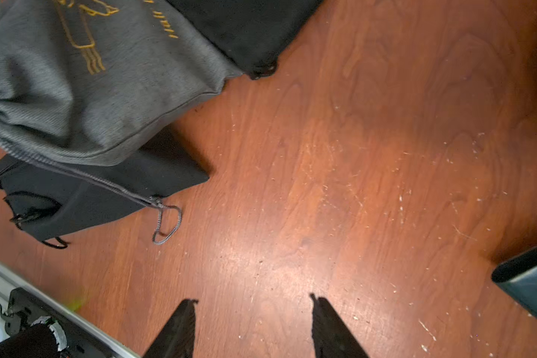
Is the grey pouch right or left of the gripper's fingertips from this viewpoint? left
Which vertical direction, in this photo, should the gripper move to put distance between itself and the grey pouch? down
